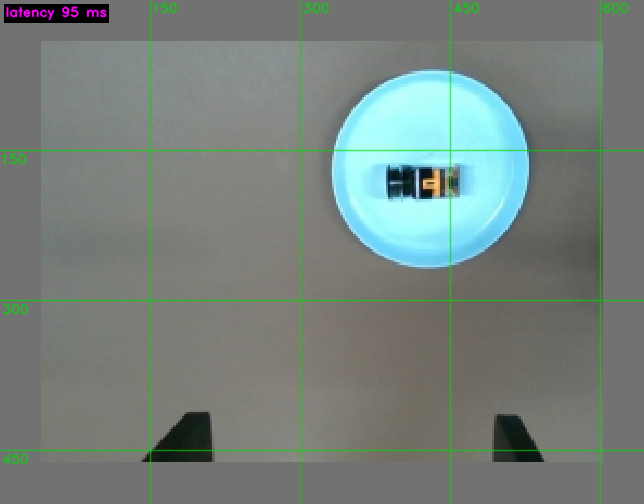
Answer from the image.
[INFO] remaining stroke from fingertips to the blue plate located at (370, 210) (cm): 32.5
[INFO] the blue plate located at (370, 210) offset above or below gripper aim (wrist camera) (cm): up 8.3
